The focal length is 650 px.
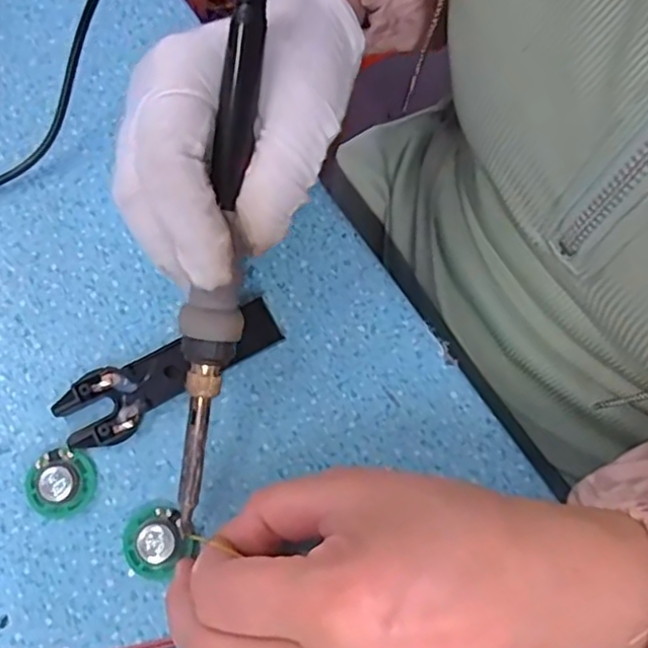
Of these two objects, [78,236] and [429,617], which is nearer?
[429,617]

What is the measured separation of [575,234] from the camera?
0.22 meters

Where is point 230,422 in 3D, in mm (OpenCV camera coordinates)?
(-38, 39, 260)

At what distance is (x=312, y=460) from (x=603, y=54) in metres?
0.17

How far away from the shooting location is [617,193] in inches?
7.74

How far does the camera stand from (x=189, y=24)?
12.00 inches

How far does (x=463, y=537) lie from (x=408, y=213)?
0.21m

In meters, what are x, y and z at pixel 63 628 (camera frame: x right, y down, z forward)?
(-0.096, 0.112, 0.235)

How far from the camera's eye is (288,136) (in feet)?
0.72

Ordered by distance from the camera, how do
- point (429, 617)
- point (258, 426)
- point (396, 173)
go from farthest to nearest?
point (396, 173), point (258, 426), point (429, 617)

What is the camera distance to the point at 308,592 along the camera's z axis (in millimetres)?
183

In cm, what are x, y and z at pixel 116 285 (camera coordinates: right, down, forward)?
(-8.8, -1.6, 26.8)

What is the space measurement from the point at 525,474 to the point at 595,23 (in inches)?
6.39

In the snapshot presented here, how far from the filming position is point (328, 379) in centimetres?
26.9

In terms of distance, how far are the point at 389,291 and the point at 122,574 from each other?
0.506 feet

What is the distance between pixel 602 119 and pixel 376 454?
0.14 metres

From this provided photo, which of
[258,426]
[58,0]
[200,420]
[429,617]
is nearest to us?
[429,617]

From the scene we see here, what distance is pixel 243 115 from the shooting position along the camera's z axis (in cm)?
22.3

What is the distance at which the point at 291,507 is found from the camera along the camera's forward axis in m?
0.23

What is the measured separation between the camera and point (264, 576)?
192 millimetres

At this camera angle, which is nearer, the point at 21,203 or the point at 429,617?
the point at 429,617

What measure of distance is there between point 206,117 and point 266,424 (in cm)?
12.0

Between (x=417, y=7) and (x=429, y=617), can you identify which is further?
(x=417, y=7)
